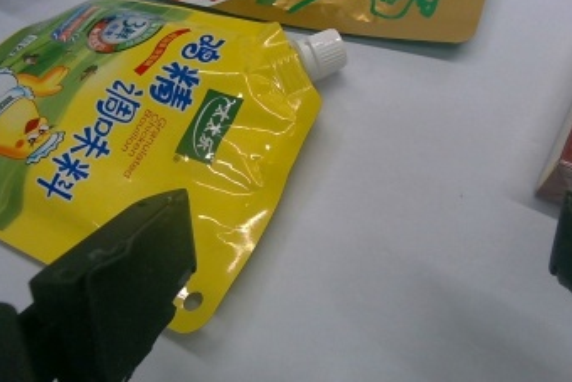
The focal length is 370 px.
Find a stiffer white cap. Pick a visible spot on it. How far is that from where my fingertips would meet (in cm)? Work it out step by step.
Where the fingertips would meet: at (368, 201), depth ≈ 11.2 cm
Stiffer white cap: at (322, 51), depth ≈ 17.5 cm
Forward = object depth - fingertip depth = 17.5 - 11.2 = 6.3 cm
Right of the fingertips ≈ -1.7 cm
Down from the fingertips ≈ -6.8 cm
Distance = sqrt(forward^2 + right^2 + down^2) = sqrt(6.3^2 + (-1.7)^2 + (-6.8)^2) = 9.4 cm
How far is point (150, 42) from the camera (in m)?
0.182
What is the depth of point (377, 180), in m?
0.159
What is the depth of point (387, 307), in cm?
13.2
